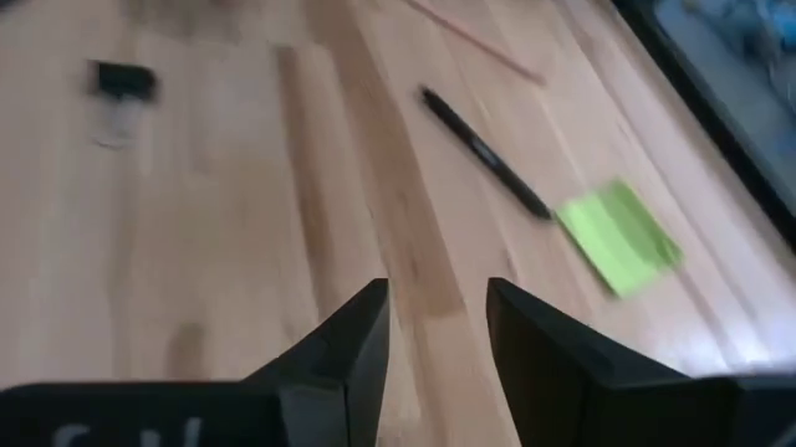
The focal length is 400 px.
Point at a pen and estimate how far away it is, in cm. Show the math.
Location: (484, 157)
Edges: (422, 89), (548, 218)
Apparent span = sqrt((548 - 422)^2 + (218 - 89)^2) = 180 px
Physical span ≈ 13.7 cm
Distance = focal length * physical span / apparent span = 400 * 13.7 / 180 = 30.4 cm
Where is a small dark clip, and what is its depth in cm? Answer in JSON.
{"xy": [124, 81], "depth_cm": 24.3}
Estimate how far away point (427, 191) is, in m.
0.276
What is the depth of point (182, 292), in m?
0.205
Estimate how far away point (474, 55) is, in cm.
35.9
